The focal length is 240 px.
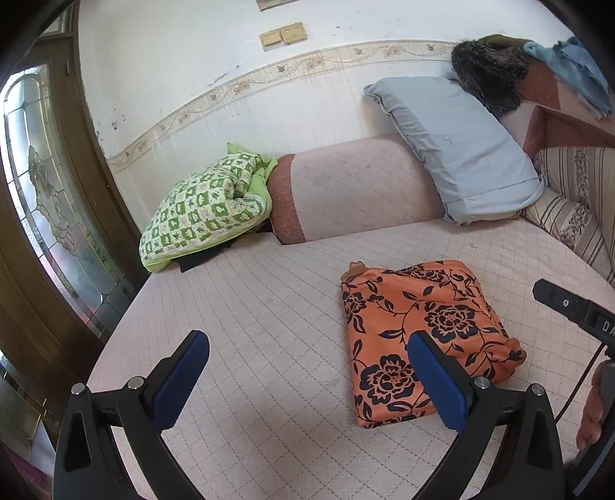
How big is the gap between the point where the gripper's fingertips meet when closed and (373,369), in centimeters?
17.6

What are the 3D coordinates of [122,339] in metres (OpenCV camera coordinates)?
(-0.524, 0.215, 0.493)

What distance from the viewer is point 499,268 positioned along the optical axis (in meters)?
0.362

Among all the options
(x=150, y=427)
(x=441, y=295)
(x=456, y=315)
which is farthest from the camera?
(x=441, y=295)

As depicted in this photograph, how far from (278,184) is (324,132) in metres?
0.307

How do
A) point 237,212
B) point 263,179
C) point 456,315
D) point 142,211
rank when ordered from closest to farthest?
1. point 456,315
2. point 237,212
3. point 263,179
4. point 142,211

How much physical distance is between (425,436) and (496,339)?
0.155 m

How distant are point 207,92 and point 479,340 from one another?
1097 mm

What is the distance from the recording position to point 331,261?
547mm

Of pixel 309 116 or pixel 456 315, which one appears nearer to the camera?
pixel 456 315

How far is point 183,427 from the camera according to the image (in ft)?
0.903

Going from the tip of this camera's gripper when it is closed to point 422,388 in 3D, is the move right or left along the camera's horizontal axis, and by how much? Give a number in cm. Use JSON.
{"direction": "right", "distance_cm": 12.9}

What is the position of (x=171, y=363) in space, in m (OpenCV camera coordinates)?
(-0.056, 0.041, 0.079)

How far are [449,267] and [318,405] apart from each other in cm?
31.9

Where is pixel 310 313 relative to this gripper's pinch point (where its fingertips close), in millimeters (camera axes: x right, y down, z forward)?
(8, 57, 298)

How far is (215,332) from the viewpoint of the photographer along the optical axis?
1.460ft

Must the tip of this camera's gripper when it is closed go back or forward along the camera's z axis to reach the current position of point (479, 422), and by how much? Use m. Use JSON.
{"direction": "back", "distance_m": 0.088}

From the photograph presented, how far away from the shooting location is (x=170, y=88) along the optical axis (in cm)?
67.0

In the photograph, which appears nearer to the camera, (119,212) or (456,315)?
(456,315)

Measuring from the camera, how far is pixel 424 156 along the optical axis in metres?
0.502

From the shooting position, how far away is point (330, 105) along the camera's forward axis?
0.707m

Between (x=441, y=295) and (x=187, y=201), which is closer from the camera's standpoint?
(x=441, y=295)

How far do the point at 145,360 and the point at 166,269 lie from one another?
15.59 inches

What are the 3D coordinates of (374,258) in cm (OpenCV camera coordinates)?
(15.1, -1.1, 51.2)

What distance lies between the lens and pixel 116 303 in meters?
0.834

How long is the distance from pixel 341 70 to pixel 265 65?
0.277m

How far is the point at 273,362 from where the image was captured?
361 millimetres
